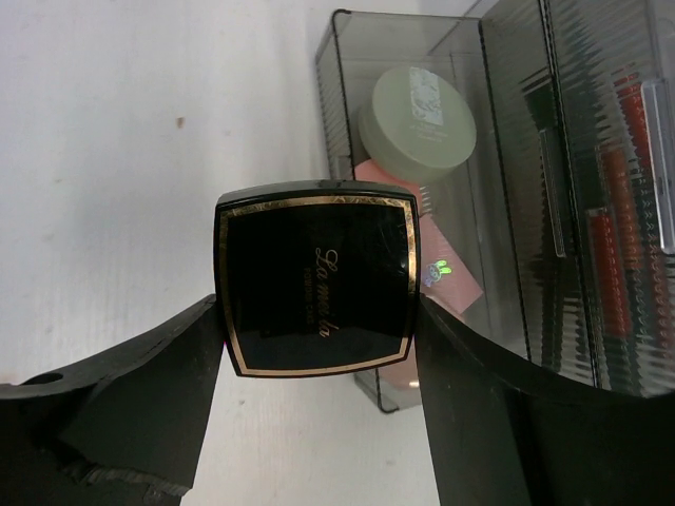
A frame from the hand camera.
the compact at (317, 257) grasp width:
0.063 m
